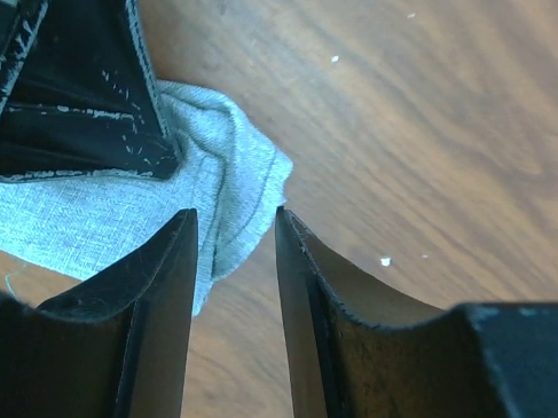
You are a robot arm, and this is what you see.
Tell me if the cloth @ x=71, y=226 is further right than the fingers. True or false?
false

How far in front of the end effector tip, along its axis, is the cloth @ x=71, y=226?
12 millimetres

